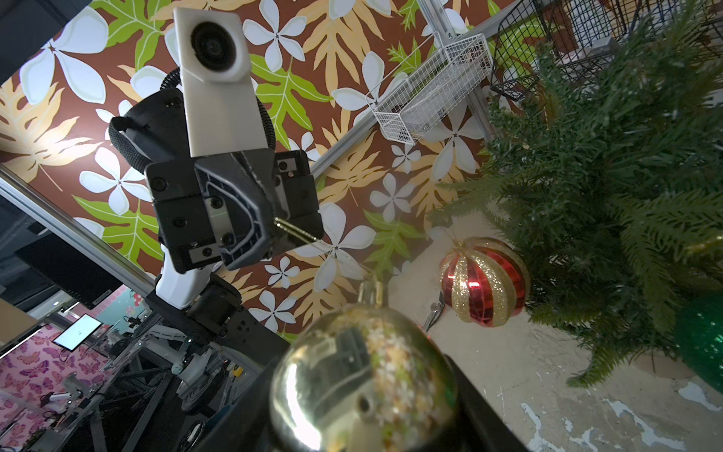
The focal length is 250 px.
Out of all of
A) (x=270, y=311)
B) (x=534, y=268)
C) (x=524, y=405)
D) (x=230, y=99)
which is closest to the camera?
(x=230, y=99)

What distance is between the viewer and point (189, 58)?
0.448 feet

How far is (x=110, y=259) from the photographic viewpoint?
628 millimetres

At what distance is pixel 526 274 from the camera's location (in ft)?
0.696

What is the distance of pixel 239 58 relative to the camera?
0.483 ft

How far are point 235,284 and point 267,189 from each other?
2.402 feet

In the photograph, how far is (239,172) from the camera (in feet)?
0.433

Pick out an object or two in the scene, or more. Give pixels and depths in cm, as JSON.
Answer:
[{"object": "gold bauble", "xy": [364, 376], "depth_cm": 6.2}, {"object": "red-and-gold bauble", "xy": [484, 281], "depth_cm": 20.4}]

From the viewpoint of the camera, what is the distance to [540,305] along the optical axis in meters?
0.238

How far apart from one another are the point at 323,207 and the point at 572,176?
62.3 cm

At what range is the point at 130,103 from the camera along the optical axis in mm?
579

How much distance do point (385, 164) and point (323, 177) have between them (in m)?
0.192

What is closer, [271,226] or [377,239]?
[271,226]

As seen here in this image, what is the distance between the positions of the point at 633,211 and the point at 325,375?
26.5cm

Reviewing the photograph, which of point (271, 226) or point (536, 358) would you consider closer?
point (271, 226)

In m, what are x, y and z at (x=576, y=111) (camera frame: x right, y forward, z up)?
(0.185, 0.218, 0.091)

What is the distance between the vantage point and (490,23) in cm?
56.4

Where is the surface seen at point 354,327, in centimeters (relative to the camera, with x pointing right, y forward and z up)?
(-0.2, 7.0, -2.6)
